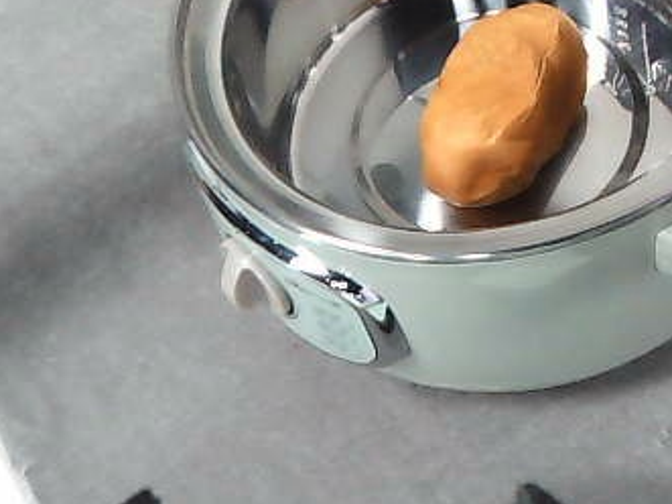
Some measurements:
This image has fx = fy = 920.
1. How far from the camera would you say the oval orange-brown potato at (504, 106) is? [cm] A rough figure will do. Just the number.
36
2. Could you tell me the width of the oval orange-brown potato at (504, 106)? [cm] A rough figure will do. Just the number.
6
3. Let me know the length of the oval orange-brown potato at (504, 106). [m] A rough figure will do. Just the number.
0.09
